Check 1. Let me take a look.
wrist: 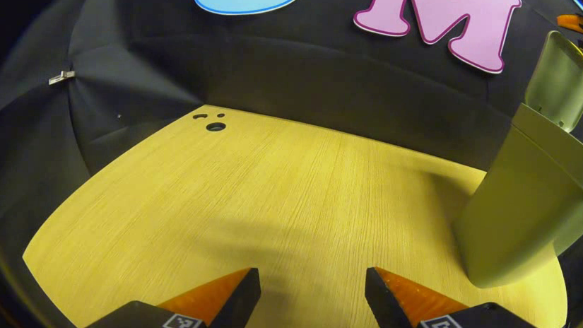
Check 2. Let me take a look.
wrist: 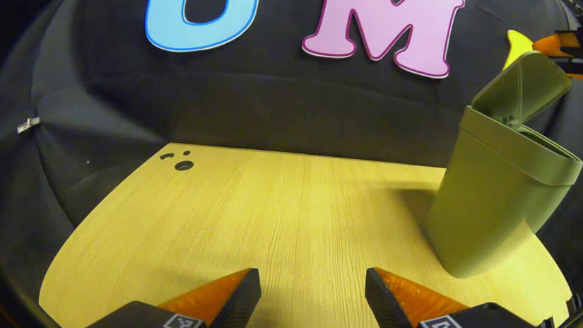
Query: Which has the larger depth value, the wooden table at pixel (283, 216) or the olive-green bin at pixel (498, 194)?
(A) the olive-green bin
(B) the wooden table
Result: (B)
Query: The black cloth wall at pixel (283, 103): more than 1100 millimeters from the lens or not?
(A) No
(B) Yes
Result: (A)
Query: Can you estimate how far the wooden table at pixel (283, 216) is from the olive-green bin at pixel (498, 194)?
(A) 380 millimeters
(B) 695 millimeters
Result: (A)
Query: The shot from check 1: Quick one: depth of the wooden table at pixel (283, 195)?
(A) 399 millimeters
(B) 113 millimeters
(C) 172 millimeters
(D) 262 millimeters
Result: (A)
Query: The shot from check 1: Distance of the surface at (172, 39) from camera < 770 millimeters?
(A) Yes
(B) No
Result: (A)
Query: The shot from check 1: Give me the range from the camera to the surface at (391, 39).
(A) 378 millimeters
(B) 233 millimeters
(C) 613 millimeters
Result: (A)
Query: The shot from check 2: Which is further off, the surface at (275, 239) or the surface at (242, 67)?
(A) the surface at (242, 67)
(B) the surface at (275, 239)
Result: (A)
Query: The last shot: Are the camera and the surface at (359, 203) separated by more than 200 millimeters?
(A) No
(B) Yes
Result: (B)
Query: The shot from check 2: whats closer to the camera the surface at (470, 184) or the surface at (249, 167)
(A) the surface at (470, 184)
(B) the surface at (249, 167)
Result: (A)
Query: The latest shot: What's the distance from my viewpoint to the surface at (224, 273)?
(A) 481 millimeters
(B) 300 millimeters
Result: (B)
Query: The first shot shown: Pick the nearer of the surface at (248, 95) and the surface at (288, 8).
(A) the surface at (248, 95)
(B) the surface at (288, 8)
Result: (B)
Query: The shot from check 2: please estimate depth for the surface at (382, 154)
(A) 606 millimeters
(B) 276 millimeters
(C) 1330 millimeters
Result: (A)
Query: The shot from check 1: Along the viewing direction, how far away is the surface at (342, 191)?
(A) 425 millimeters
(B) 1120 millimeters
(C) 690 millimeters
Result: (A)
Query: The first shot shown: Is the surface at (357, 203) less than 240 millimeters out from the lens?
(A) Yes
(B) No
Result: (B)
